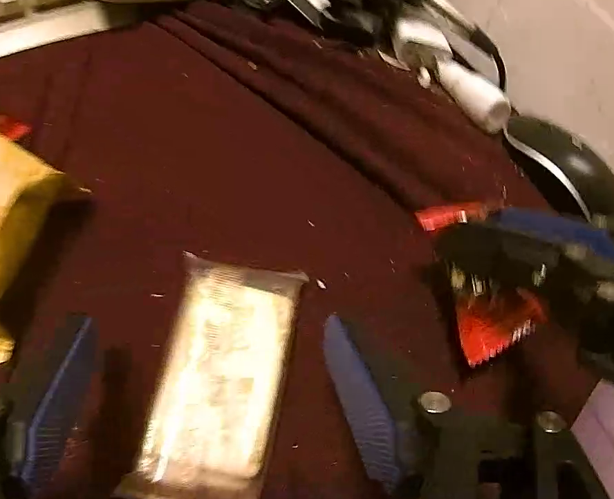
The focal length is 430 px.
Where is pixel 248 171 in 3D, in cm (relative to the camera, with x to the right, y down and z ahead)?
(-2.6, -3.5, 18.7)

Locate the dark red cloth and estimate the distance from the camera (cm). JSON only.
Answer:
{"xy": [231, 139], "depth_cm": 19.5}

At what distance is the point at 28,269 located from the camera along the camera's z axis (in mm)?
132

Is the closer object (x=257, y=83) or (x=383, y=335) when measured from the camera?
(x=383, y=335)

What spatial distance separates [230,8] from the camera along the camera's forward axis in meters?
0.245

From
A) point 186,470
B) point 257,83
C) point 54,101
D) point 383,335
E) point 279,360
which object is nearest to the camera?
point 186,470

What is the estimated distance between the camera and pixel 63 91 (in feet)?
0.617

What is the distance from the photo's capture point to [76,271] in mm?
139

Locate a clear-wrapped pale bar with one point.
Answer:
(220, 379)

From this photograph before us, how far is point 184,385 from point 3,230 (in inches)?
3.01

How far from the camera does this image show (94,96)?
0.629 feet

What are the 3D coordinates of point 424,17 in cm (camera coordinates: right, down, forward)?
(9.7, -16.8, 27.9)

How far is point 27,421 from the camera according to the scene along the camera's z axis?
0.062 meters

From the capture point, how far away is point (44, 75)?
19.2cm

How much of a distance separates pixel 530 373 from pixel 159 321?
15.5 cm

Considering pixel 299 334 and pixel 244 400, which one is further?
pixel 299 334

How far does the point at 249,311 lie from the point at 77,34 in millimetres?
217

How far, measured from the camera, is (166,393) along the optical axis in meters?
0.121
